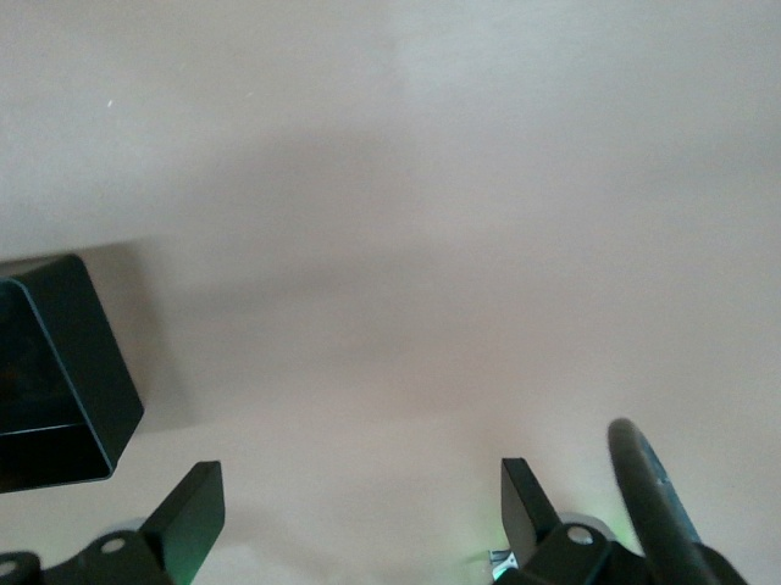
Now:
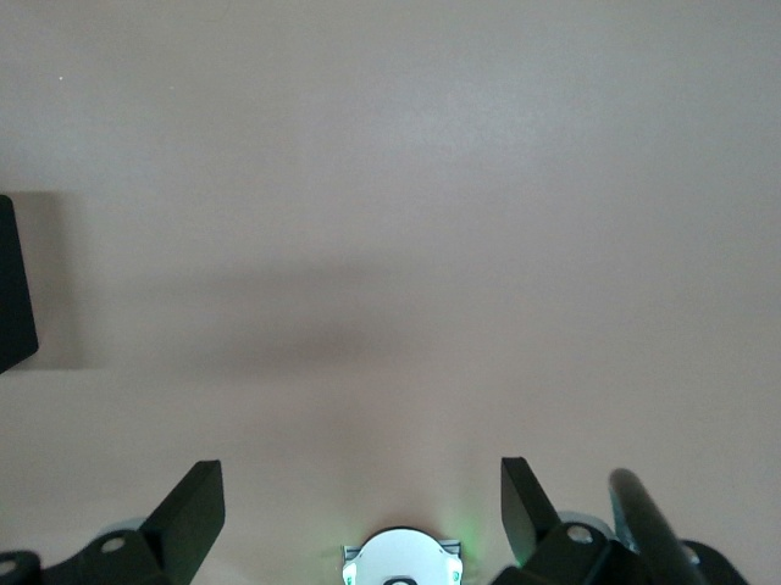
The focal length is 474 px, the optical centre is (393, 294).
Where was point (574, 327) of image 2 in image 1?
[743, 310]
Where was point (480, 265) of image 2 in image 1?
[637, 257]
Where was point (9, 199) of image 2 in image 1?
[78, 257]
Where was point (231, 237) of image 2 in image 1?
[342, 263]
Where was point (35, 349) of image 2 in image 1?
[141, 414]
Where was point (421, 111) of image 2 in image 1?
[567, 81]
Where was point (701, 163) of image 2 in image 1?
out of view
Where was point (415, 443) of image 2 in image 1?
[561, 448]
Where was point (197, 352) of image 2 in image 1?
[316, 391]
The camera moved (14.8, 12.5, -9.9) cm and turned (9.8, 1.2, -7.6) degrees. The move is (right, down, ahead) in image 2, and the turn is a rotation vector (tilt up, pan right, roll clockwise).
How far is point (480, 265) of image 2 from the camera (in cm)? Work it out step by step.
Same point in image 1: (637, 257)
Lens distortion: small
Without the rotation = (637, 257) rotated by (-9.8, -1.2, 7.6) degrees = (624, 370)
Parallax in x = 624 - 480 = 144 px
Pixels from centre = 624 - 393 = 231 px
Depth = (focal length * move right - pixels from centre * move ahead) / parallax = (474 * 14.8 - 231 * (-9.9)) / 144 = (7015.2 - (-2286.9)) / 144 = 9302.1 / 144 = 64.6 cm
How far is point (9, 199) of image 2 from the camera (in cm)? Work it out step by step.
Same point in image 1: (78, 257)
Lens distortion: small
Without the rotation = (78, 257) rotated by (-9.8, -1.2, 7.6) degrees = (68, 296)
Parallax in y = 296 - 199 = 97 px
Pixels from centre = 296 - 294 = 2 px
Depth = (focal length * move down - pixels from centre * move ahead) / parallax = (474 * 12.5 - 2 * (-9.9)) / 97 = (5925 - (-19.8)) / 97 = 5944.8 / 97 = 61.3 cm
